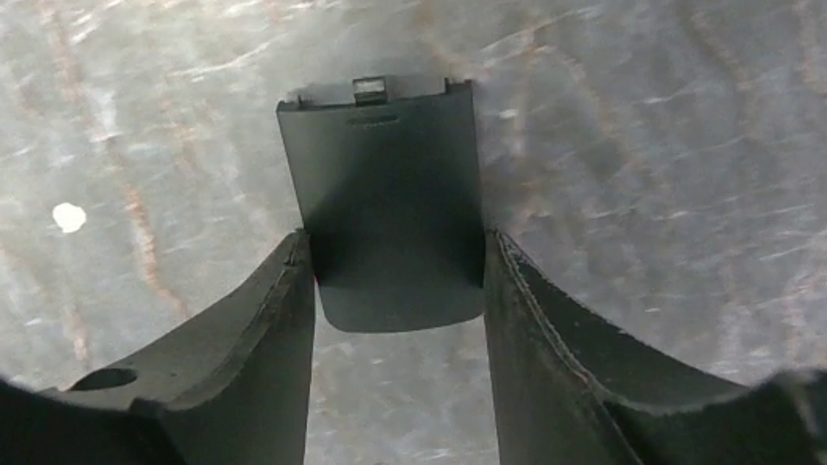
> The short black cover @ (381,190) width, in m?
Just about 0.038 m.
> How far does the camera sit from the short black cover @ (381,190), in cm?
The depth is 13.9 cm.
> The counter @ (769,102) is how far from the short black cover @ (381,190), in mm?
Looks like 78 mm.
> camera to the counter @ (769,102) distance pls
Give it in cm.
13.3 cm or so.
